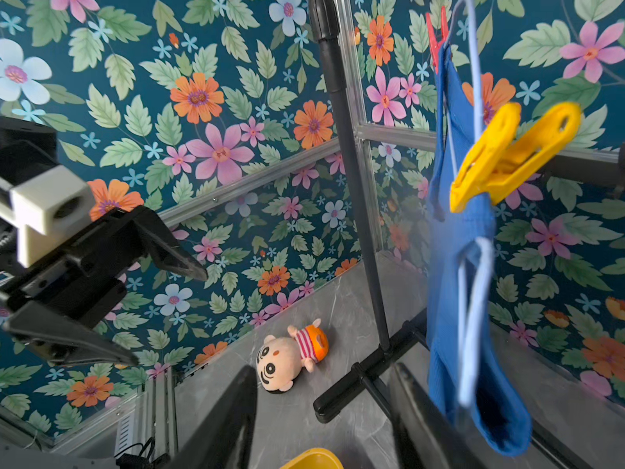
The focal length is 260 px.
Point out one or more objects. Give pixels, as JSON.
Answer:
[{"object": "yellow pin", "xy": [505, 159]}]

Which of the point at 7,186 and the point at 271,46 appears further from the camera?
the point at 271,46

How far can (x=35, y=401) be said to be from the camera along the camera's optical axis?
632 millimetres

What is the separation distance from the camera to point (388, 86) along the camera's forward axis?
590mm

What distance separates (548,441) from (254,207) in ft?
2.329

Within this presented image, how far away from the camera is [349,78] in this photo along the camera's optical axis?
0.656 m

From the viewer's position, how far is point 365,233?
0.421m

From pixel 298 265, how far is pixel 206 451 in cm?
78.7

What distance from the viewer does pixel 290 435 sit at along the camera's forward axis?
1.781 feet

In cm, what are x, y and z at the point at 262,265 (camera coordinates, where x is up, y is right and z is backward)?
(-8.5, -14.5, -78.5)

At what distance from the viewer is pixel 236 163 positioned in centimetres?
63.6

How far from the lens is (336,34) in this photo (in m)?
0.293

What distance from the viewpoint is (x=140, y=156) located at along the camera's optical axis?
543mm

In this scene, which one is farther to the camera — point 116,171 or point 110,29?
point 116,171

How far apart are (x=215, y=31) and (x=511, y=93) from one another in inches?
21.50

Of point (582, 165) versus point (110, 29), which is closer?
point (582, 165)

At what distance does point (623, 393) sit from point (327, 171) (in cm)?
71.9

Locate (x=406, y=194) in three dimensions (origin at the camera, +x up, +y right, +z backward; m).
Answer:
(0.099, 0.252, -0.699)
